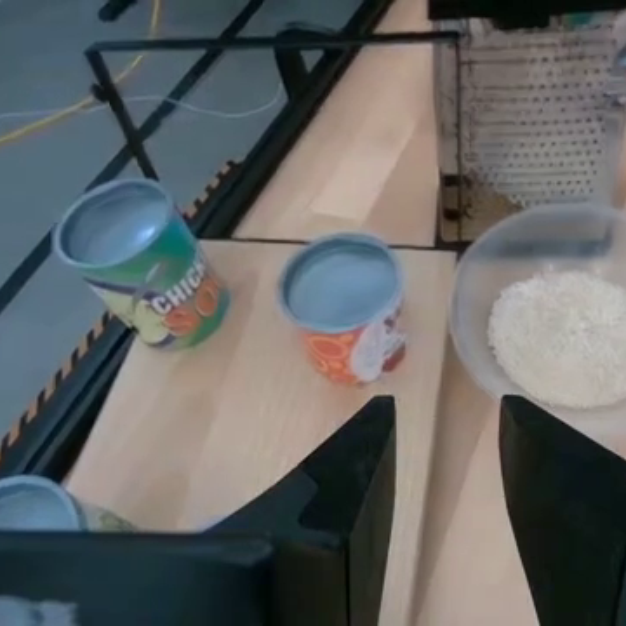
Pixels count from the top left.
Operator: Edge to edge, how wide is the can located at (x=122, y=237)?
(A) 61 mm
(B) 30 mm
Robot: A
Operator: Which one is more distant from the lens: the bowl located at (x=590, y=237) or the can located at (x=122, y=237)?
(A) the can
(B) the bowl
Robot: B
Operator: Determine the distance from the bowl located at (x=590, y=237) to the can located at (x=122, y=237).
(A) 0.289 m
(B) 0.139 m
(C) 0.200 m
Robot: A
